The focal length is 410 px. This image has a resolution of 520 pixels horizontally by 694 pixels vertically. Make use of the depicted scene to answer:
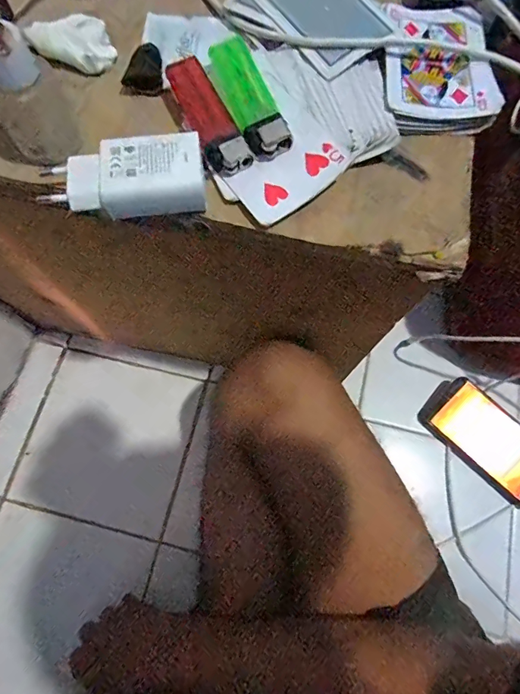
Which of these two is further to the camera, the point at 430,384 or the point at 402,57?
the point at 430,384

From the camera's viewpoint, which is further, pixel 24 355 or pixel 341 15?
pixel 24 355

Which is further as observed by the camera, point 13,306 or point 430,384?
point 430,384

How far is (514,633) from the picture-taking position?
18.06 inches

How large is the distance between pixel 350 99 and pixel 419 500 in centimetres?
45.4

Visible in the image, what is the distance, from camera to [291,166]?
230mm

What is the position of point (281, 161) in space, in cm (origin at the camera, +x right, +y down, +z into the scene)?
(1.2, -10.5, 23.0)

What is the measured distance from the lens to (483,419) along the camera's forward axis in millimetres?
506

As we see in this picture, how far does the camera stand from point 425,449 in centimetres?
52.0

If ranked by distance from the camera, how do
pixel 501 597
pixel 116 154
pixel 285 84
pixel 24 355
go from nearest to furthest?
1. pixel 116 154
2. pixel 285 84
3. pixel 501 597
4. pixel 24 355

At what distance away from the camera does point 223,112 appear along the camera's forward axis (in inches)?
9.21

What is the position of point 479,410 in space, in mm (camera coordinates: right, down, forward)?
(272, 79, 507)

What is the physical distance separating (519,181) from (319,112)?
0.264m

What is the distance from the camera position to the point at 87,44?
10.13 inches

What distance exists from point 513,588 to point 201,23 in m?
0.631

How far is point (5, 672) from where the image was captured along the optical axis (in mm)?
460

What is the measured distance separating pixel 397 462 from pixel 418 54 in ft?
1.422

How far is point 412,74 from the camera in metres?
0.246

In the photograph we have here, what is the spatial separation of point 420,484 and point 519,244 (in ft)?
0.987

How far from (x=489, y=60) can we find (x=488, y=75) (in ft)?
0.039

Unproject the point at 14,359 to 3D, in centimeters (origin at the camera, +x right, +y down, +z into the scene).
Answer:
(-32.7, 1.6, 54.5)

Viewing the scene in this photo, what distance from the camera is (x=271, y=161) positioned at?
0.231 m

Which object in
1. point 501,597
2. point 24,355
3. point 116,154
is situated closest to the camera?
point 116,154
